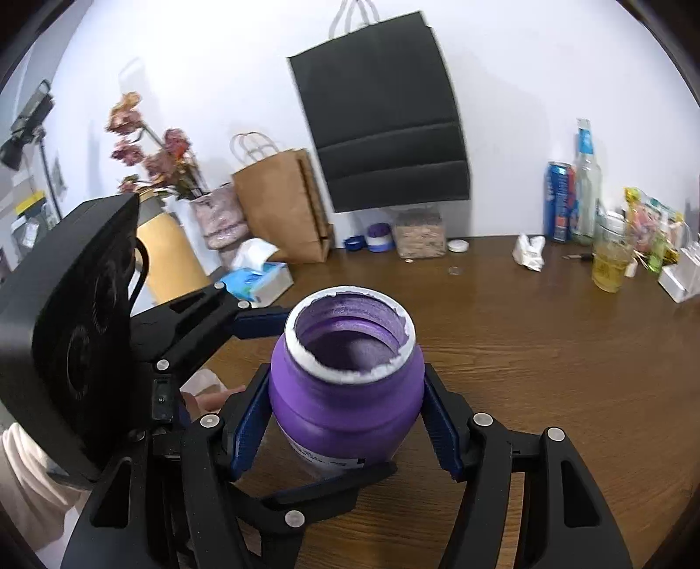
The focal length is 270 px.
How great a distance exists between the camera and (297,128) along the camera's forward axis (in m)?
0.50

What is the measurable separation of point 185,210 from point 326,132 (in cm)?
53.2

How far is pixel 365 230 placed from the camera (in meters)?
0.62

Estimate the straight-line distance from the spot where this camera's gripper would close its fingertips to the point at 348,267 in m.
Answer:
0.44

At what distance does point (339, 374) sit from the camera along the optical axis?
75 mm

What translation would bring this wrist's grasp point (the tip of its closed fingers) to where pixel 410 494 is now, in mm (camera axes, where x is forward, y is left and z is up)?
(52, -54, -135)

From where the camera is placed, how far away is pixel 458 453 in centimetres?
6.5

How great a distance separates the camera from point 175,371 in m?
0.11

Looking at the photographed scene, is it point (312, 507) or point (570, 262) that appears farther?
point (570, 262)

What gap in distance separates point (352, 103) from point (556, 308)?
17.26 inches

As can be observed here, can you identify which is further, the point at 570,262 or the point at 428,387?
the point at 570,262

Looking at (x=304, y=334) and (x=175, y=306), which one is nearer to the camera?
(x=304, y=334)

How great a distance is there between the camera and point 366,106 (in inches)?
13.53

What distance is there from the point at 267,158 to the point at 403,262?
37.0cm

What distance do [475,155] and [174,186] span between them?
694 millimetres

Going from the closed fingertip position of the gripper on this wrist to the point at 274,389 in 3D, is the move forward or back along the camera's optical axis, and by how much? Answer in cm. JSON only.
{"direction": "back", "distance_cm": 3.6}

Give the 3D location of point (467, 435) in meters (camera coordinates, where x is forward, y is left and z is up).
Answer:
(0.070, -0.038, -0.044)

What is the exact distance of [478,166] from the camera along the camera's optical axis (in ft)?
1.47

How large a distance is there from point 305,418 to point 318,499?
0.122ft

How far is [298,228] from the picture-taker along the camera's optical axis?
22.87 inches

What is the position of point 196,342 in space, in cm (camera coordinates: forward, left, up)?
(12.0, 7.6, -2.4)

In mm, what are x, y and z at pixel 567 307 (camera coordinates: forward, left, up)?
(293, -322, -16)

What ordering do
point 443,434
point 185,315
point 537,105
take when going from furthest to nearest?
point 537,105
point 185,315
point 443,434

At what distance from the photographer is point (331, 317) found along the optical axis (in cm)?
10.9

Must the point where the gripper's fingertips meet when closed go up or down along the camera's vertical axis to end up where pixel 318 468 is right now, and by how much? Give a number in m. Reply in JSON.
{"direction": "down", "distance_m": 0.038}

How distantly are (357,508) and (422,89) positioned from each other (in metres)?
0.51

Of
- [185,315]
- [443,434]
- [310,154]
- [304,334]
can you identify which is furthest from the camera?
[310,154]
